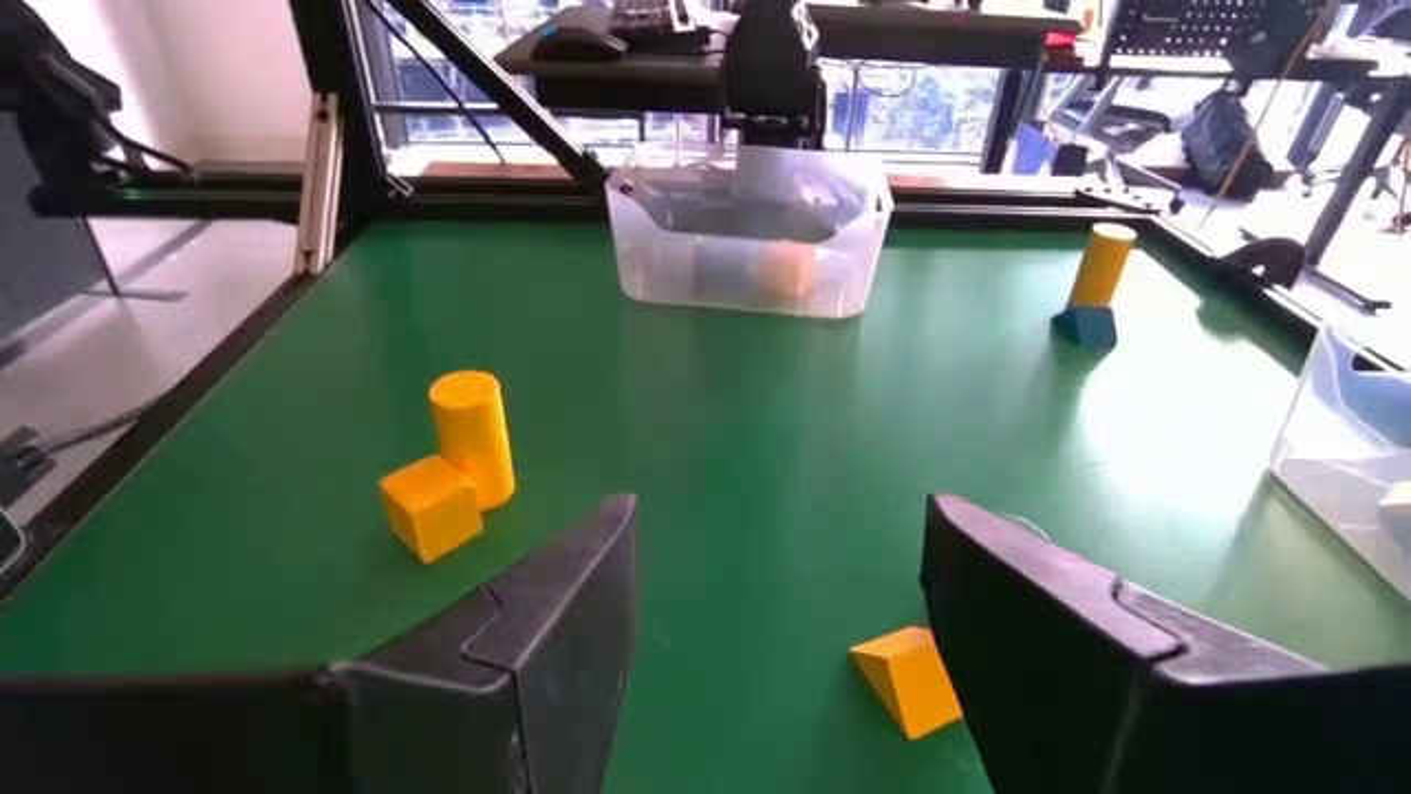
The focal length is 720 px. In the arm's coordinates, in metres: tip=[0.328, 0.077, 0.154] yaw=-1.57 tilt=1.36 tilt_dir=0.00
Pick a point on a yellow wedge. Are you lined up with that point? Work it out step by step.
Yellow wedge: at (905, 678)
Where the gripper would land if it went straight down: below the image
Error right in the image ~ 0.059 m
Error up in the image ~ 0.080 m
Image right, in the arm's axes = (cos(yaw), sin(yaw)) = (cos(-1.57), sin(-1.57)) = (0.001, -1.000)
Image up, in the arm's axes = (-sin(yaw), cos(yaw)) = (1.000, 0.001)
Move = error right * image right + error up * image up = 0.059 * (0.001, -1.000) + 0.080 * (1.000, 0.001) = (0.080, -0.059) m
New position = tip + move = (0.328, 0.077) + (0.080, -0.059) = (0.408, 0.018) m
Distance to move = sqrt(0.080**2 + (-0.059)**2) = 0.099 m
Lined up (within 0.02 m)? 0.099 >= 0.02, so no
